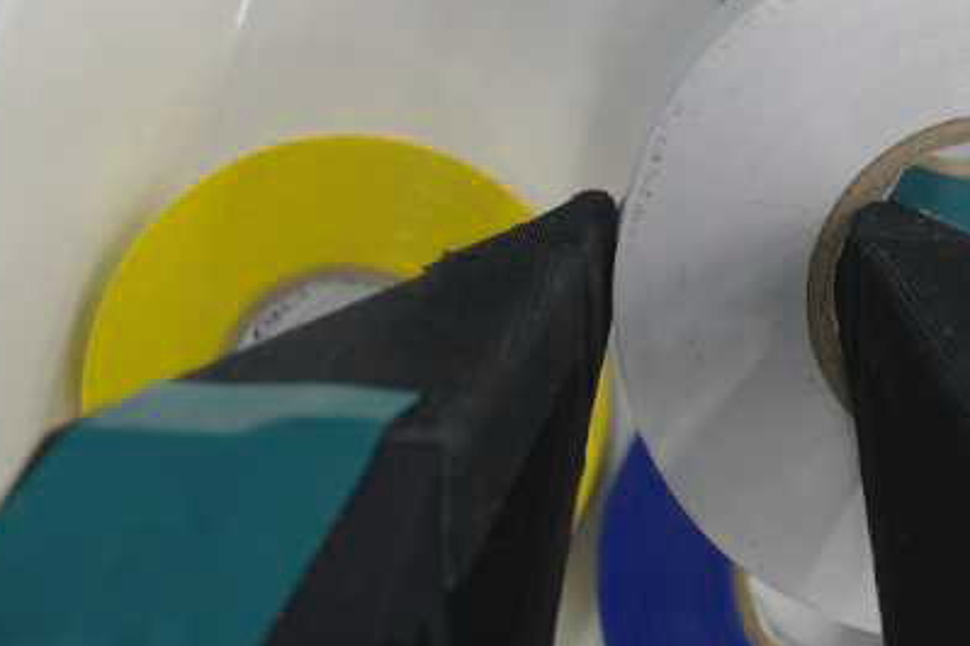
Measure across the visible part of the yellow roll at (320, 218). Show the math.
True size ≈ 5.4 cm
Endpoints: (96, 316), (457, 160)
Apparent size = √((457 − 96)² + (316 − 160)²) = 393 px
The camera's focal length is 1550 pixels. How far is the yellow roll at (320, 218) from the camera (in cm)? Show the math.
Depth = focal length × true size / apparent size = 1550 × 5.4 / 393 = 21.3 cm
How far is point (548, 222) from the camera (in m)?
0.14
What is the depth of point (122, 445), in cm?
8.3
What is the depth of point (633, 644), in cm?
21.4
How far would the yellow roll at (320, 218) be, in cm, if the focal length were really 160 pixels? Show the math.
Depth = focal length × true size / apparent size = 160 × 5.4 / 393 = 2.2 cm
